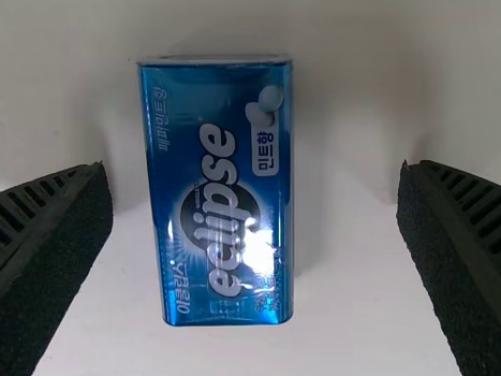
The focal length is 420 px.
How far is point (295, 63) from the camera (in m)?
0.123
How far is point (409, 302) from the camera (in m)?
0.145
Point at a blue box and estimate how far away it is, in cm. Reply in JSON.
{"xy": [216, 112], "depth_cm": 10.3}
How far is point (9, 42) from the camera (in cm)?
11.8
